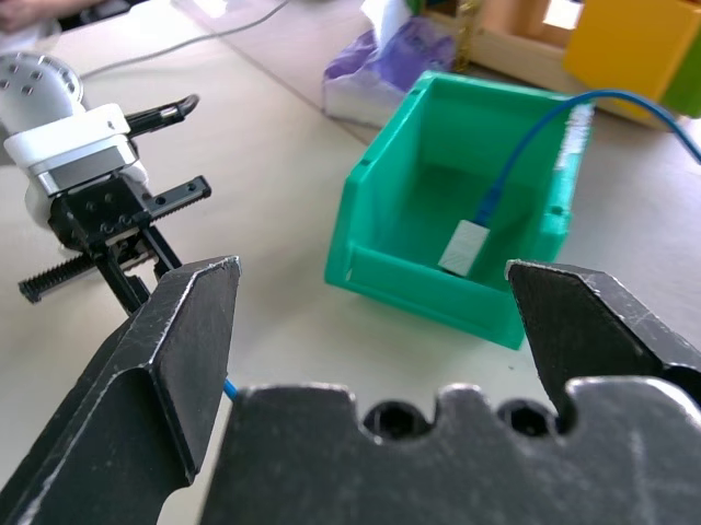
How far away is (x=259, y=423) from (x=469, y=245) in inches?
9.73

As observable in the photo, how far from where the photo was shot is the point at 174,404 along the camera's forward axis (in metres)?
0.06

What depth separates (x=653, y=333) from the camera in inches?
2.48

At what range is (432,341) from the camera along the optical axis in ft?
0.84

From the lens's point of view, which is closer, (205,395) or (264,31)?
(205,395)

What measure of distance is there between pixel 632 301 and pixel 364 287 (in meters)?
0.19

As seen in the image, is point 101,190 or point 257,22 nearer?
point 101,190

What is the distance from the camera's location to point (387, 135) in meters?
0.28

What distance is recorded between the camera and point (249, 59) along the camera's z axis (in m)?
0.54

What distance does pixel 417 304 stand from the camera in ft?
0.81

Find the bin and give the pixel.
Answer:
(461, 174)

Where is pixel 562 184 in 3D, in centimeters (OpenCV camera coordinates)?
(12.2, -4.4, 24.0)

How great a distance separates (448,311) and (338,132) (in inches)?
9.31

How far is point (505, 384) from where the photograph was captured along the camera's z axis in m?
0.24

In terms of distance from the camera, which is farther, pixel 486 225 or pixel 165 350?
pixel 486 225

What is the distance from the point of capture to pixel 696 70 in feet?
1.04

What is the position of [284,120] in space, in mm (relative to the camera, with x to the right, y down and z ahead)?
(-58, -144, 437)

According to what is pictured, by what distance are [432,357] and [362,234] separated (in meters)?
0.08
